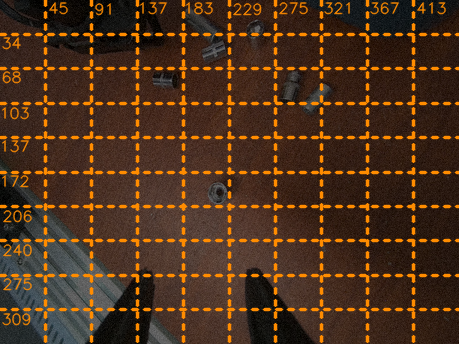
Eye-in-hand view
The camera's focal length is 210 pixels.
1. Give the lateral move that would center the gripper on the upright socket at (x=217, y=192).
It's 1.3 cm right.
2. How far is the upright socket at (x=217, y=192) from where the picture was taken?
Around 20.6 cm.
